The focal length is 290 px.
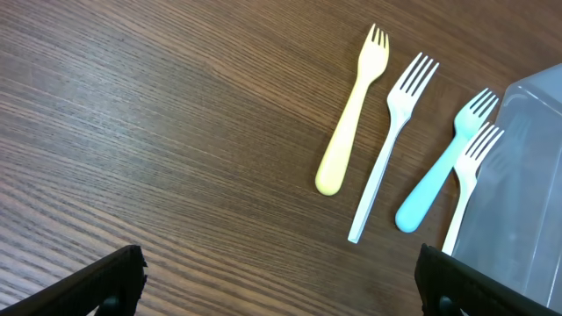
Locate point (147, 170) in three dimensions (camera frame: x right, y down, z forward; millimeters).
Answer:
(-94, 8, 199)

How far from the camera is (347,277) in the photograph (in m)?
0.224

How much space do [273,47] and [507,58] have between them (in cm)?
25.4

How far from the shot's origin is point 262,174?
0.716 feet

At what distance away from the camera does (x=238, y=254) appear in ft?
0.677

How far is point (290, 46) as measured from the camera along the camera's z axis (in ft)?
0.782

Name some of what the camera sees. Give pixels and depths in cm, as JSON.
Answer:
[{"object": "yellow plastic fork", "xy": [351, 124], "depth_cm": 23.6}, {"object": "white plastic fork", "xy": [387, 149], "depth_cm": 24.5}, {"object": "wooden tabletop", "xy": [159, 115], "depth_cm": 20.6}, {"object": "blue plastic fork", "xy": [439, 179], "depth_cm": 24.8}]

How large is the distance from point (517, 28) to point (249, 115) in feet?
1.027

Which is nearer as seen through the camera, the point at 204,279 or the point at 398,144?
the point at 204,279

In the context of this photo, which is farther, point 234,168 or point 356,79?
point 356,79

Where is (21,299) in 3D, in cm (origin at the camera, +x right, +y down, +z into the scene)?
(-15.9, 8.6, 17.2)

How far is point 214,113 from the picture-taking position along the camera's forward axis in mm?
216

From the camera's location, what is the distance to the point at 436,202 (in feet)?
0.829

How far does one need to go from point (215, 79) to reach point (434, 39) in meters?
0.216

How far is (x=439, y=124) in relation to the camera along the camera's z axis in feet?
0.868

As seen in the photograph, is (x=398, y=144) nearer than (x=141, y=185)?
No

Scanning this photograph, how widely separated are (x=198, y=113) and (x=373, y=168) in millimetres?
148

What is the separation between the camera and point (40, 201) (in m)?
0.181
